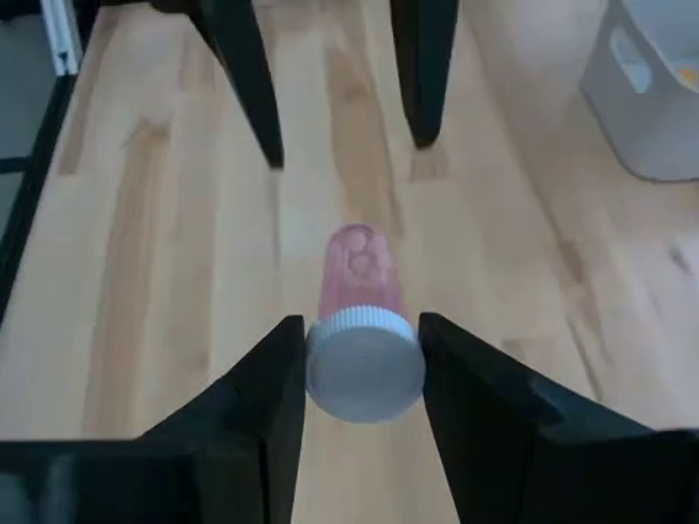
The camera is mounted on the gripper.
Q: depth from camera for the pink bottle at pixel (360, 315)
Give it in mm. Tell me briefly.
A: Depth: 98 mm.
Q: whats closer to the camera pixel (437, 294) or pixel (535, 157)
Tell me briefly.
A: Pixel (437, 294) is the nearer one.
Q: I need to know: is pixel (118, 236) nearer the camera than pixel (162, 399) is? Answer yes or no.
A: no
